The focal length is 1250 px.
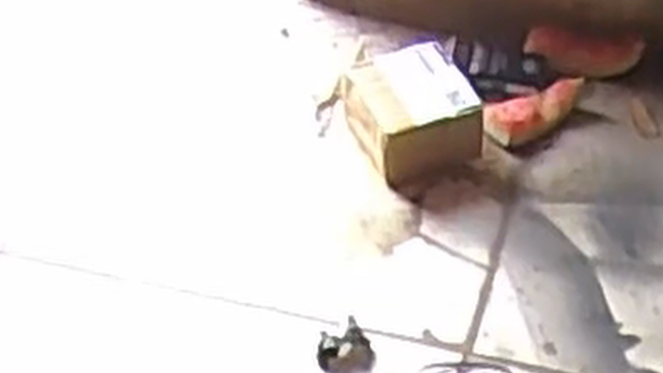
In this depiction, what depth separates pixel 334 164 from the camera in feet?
3.666

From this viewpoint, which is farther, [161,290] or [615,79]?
[615,79]

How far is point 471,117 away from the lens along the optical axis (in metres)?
1.094

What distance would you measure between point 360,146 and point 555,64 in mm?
218

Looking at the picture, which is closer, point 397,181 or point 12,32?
point 397,181

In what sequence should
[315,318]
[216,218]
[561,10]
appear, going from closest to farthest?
[315,318] < [216,218] < [561,10]

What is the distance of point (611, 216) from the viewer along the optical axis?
42.18 inches

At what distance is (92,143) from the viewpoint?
1165 mm

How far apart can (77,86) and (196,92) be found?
118mm

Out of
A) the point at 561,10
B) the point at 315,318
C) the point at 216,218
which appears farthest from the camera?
the point at 561,10

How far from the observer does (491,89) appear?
3.807 feet

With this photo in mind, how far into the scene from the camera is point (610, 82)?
1.185 meters

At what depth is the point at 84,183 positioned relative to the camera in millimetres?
1121

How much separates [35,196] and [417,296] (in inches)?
13.71

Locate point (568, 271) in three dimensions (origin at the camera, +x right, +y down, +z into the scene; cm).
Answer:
(19.6, 7.1, 102.4)

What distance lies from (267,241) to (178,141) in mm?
155

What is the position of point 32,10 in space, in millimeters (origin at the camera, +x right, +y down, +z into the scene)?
(-304, -179, 1322)

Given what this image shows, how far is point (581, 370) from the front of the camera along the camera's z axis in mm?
954

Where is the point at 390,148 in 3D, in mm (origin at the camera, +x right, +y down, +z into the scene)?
(52, -33, 1083)

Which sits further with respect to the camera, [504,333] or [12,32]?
[12,32]

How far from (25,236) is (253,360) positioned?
23.7 centimetres

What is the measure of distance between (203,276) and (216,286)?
1.7 cm

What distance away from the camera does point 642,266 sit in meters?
1.029
